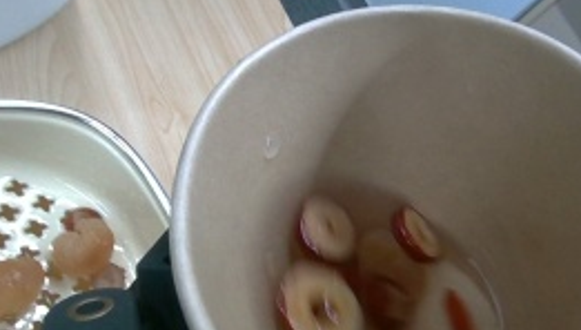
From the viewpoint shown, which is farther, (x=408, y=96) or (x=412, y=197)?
(x=412, y=197)

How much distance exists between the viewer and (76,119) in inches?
8.01

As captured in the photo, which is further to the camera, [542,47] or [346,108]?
[346,108]

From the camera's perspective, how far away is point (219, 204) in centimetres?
8.1

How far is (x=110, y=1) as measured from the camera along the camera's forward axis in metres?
0.419

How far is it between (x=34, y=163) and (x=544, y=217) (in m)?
0.190

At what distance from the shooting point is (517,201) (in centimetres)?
10.3

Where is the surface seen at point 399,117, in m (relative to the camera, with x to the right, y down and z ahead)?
(0.025, -0.011, 0.110)

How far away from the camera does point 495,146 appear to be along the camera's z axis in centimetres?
10.2

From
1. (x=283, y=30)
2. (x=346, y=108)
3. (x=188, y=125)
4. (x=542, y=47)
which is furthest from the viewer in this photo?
(x=283, y=30)

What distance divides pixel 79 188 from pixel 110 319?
6.25 inches

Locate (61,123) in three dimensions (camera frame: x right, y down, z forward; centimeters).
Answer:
(-8.7, -1.6, 20.1)

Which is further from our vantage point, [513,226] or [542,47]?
[513,226]

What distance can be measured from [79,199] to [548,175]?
18.4 centimetres

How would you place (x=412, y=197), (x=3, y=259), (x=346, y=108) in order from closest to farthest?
(x=346, y=108) < (x=412, y=197) < (x=3, y=259)

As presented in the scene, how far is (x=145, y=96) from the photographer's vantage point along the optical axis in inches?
15.25

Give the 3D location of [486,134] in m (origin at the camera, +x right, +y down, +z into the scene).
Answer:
(0.043, -0.007, 0.102)

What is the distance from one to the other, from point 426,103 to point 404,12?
24 mm

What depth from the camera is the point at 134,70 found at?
395 mm

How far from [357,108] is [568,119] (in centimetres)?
4.3

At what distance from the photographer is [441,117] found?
10.6 centimetres

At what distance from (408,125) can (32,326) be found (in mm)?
153

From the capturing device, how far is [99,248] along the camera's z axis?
192mm
